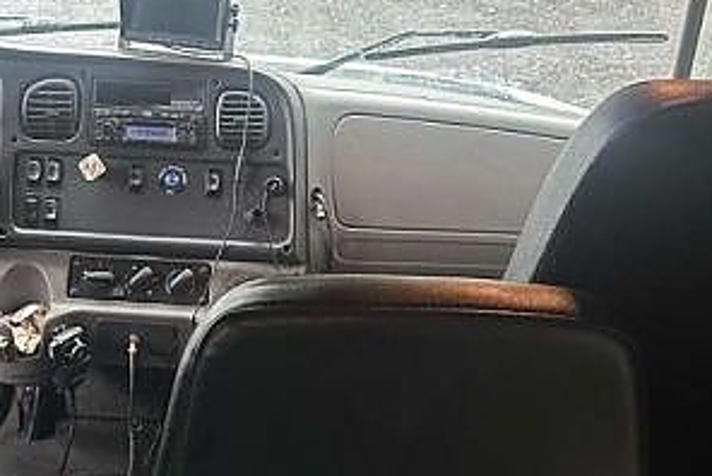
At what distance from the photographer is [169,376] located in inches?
103

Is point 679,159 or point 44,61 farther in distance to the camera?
point 44,61

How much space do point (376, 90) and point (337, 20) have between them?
135 mm

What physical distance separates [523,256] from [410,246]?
1.04 meters

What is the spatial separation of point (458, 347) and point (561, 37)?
150 cm

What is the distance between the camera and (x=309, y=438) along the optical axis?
40.4 inches

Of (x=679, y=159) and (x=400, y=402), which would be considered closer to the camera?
(x=400, y=402)

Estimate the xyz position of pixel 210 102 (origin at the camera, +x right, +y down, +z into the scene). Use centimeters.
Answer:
(-24, -23, 237)

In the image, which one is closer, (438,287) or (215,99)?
(438,287)

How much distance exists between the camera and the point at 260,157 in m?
2.39

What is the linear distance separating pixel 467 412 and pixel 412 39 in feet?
4.83

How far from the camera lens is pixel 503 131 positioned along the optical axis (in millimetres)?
2411

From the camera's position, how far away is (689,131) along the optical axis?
4.35 feet

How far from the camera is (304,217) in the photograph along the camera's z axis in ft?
7.89

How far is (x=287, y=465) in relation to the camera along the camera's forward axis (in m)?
1.03

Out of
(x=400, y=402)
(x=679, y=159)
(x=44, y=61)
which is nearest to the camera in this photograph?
(x=400, y=402)

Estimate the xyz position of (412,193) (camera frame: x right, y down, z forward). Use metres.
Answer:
(0.09, -0.07, 2.42)

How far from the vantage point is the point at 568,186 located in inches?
53.5

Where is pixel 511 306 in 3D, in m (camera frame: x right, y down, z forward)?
(0.11, 0.05, 1.04)

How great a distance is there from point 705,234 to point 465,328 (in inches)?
17.5

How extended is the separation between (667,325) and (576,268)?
0.14 m

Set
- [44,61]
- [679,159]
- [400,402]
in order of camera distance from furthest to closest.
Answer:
[44,61] > [679,159] > [400,402]

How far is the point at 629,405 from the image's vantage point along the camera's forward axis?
1.08m
